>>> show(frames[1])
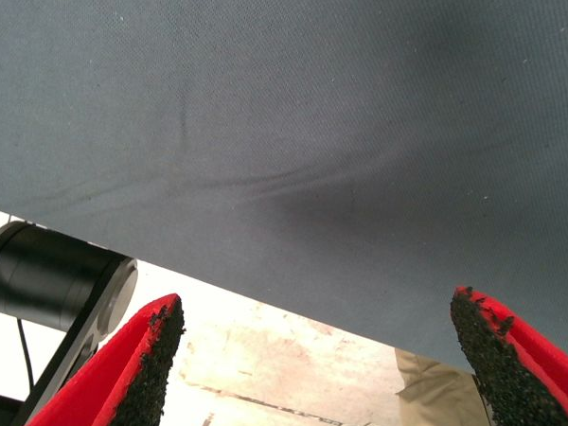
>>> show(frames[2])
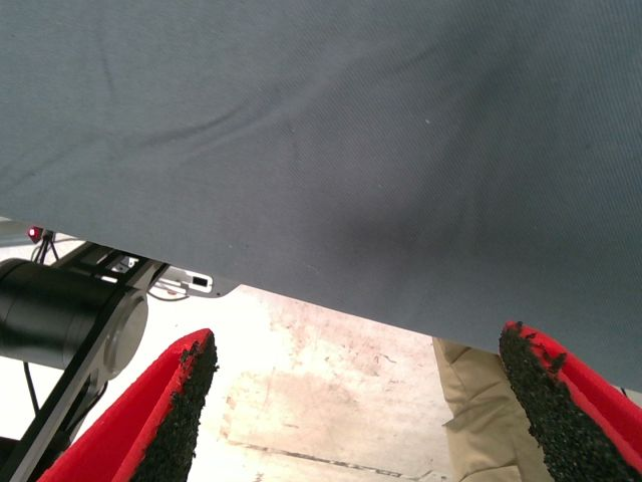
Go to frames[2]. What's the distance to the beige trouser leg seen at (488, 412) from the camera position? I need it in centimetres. About 89.1 centimeters
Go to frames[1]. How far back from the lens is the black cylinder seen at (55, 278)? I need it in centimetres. About 47.4 centimeters
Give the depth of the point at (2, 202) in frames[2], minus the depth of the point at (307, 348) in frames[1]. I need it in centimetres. -178.1 centimeters
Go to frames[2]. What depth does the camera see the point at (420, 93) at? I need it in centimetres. About 15.5 centimeters
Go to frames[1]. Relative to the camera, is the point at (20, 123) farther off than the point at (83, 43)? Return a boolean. True
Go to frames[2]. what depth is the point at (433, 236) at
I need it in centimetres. About 19.5 centimeters
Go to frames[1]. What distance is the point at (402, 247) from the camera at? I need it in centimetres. About 18.3 centimeters
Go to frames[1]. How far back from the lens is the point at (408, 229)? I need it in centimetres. About 17.5 centimeters
